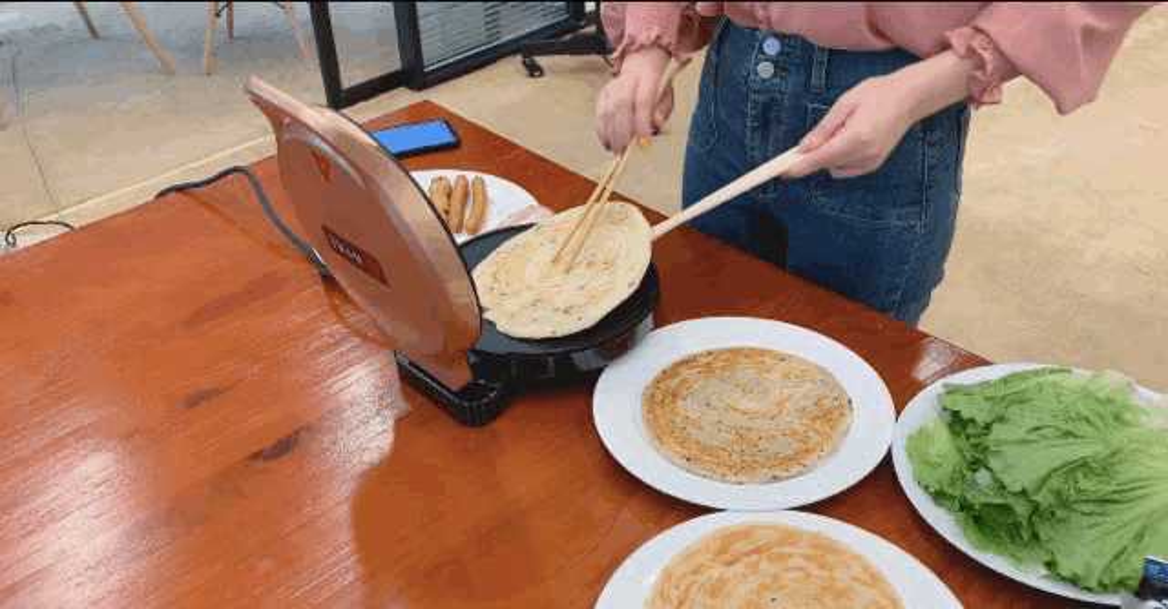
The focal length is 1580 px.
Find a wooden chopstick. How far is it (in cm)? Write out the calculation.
Position in the image: (604, 188)
Edge pixels: (561, 267), (683, 59)
Span in pixels = √((683 − 561)² + (267 − 59)²) = 241 px
True span ≈ 23.1 cm
Depth = focal length × true span / span in pixels = 1580 × 23.1 / 241 = 151.4 cm
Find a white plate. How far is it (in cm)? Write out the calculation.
Position in the image: (727, 336)
Edge pixels: (592, 402), (891, 423)
Span in pixels = √((891 − 592)² + (423 − 402)²) = 300 px
True span ≈ 26.5 cm
Depth = focal length × true span / span in pixels = 1580 × 26.5 / 300 = 139.6 cm
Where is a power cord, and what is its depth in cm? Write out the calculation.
Position in the image: (261, 203)
Edge pixels: (179, 183), (331, 272)
Span in pixels = √((331 − 179)² + (272 − 183)²) = 176 px
True span ≈ 18.5 cm
Depth = focal length × true span / span in pixels = 1580 × 18.5 / 176 = 166.1 cm
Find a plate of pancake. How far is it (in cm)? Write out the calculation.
Position in the image: (743, 412)
Edge pixels: (594, 405), (893, 423)
Span in pixels = √((893 − 594)² + (423 − 405)²) = 300 px
True span ≈ 26.4 cm
Depth = focal length × true span / span in pixels = 1580 × 26.4 / 300 = 139.0 cm
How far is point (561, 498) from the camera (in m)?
1.345
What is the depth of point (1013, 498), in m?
1.255
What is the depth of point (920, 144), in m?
1.523
